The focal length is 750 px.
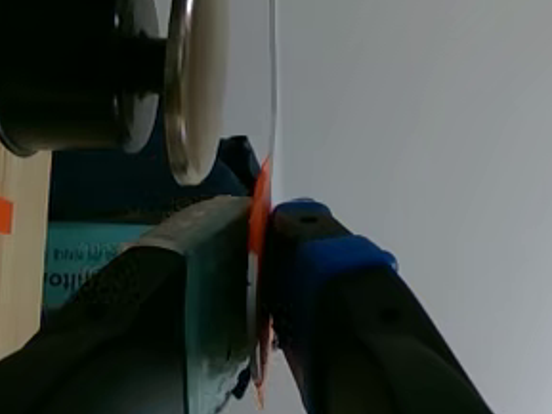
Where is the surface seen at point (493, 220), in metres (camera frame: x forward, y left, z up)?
(1.115, -0.331, -0.021)

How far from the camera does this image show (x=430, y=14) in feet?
3.07

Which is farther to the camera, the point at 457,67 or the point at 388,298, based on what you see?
the point at 457,67

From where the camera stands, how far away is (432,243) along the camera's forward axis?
45.21 inches

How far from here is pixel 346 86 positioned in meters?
1.00

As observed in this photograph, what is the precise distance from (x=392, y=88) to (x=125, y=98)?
886 mm

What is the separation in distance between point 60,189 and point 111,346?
494 millimetres

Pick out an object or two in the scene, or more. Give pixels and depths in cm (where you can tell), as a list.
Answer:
- metal cap (195, 58): 13.9 cm
- disc (274, 42)
- black stopper (75, 54): 13.9 cm

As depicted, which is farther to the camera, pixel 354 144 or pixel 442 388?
pixel 354 144

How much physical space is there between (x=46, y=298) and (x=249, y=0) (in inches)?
20.24

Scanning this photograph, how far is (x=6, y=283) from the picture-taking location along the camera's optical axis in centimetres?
44.8

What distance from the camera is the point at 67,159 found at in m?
0.55

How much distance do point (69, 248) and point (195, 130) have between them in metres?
0.46

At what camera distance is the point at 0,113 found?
0.475 ft

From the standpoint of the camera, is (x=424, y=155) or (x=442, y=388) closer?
(x=442, y=388)

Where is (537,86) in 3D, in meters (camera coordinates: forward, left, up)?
(0.983, -0.353, 0.162)

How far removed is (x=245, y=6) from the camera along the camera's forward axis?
3.095 feet

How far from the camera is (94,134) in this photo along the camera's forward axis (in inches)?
5.83
